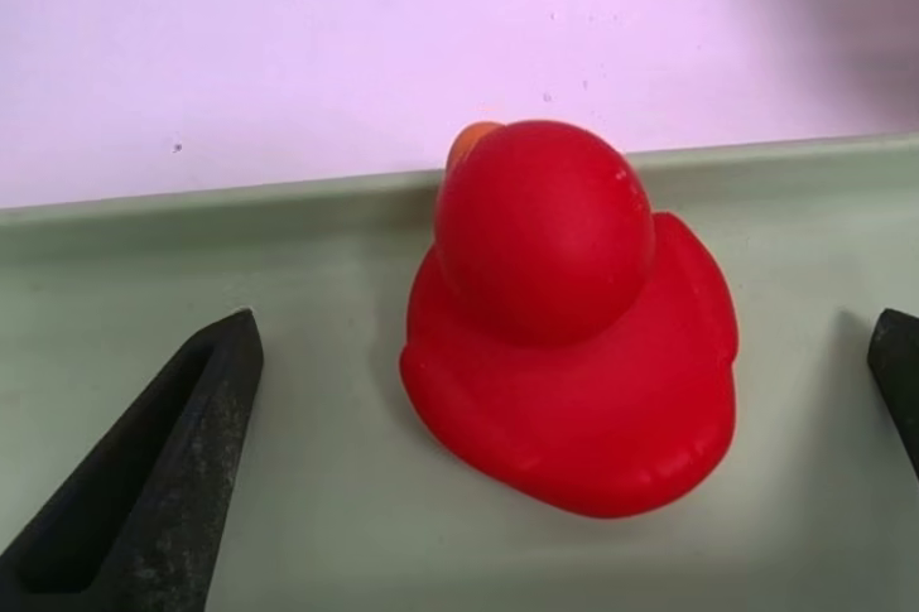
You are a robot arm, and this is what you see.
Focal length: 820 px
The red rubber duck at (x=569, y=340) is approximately 4.5 cm in width.
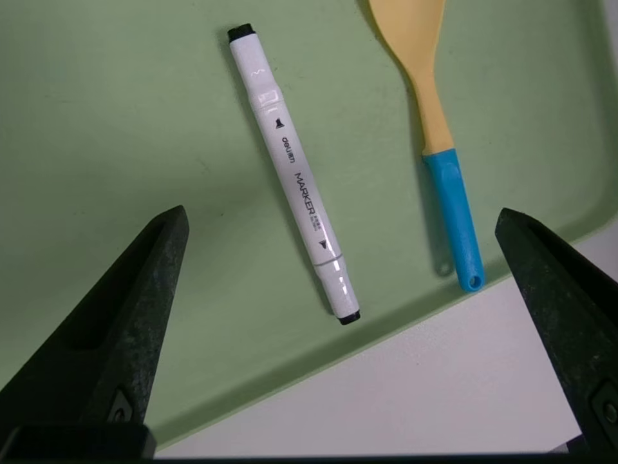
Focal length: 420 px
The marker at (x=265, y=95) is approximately 1.5 cm in width.
